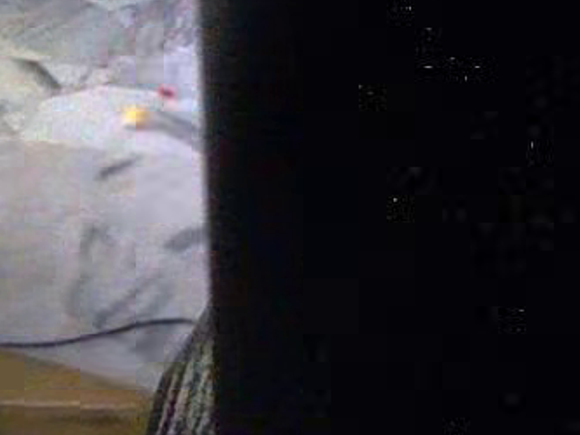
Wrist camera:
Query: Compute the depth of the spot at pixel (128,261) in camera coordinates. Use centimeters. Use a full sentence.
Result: The spot at pixel (128,261) appears at a camera distance of 124.0 cm.
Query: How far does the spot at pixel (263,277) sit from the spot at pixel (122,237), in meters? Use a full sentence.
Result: A straight line from the spot at pixel (122,237) to the spot at pixel (263,277) would be 1.262 m long.
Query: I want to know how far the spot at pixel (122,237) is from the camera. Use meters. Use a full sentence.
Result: The distance between the lens and the spot at pixel (122,237) is 1.288 m.
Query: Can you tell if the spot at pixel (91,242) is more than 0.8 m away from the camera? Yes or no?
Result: yes
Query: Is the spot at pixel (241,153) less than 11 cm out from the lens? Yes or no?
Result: yes
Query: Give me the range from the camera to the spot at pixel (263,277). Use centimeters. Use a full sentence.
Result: The distance between the lens and the spot at pixel (263,277) is 6.3 cm.
